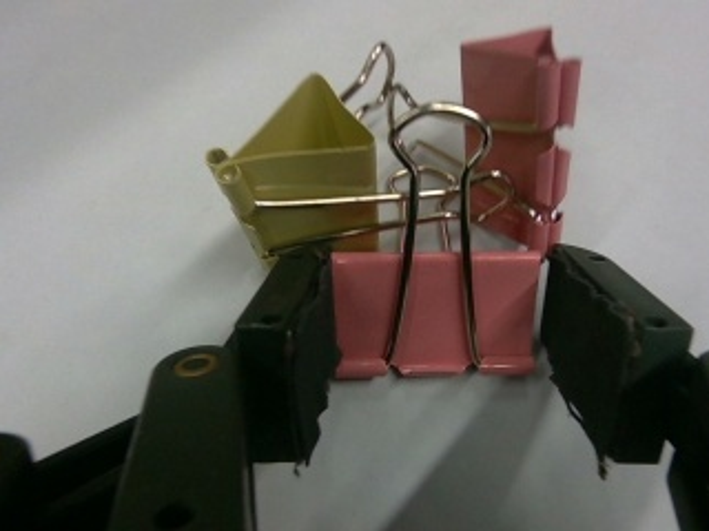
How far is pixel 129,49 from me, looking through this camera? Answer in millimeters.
155
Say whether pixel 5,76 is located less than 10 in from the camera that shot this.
Yes
